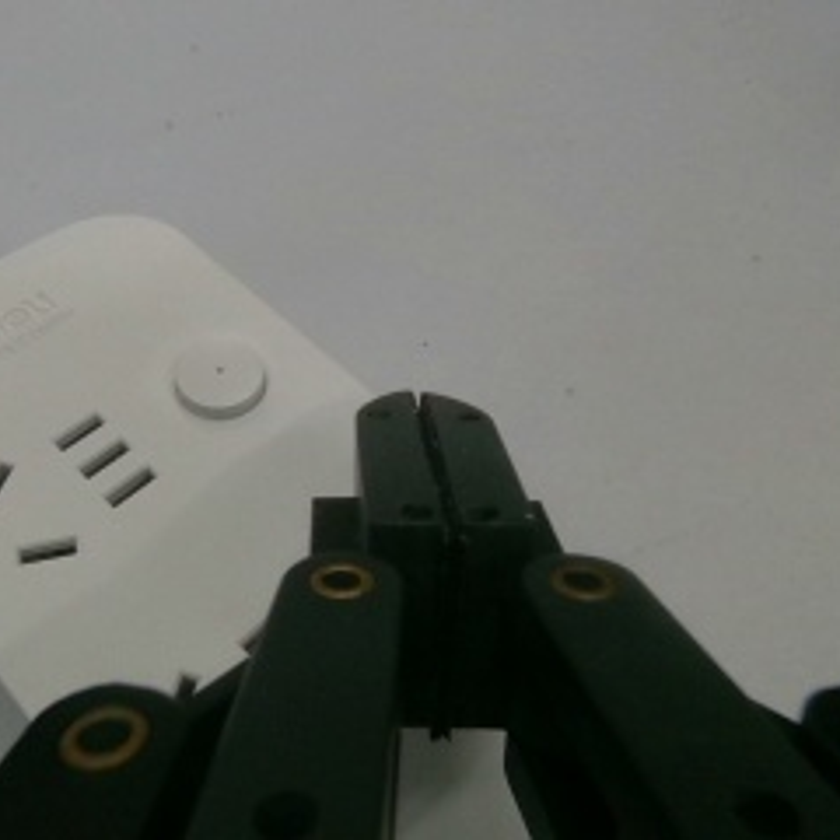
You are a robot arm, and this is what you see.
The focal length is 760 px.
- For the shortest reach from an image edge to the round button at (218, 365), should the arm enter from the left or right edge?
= left
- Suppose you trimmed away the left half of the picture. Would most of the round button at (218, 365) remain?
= no
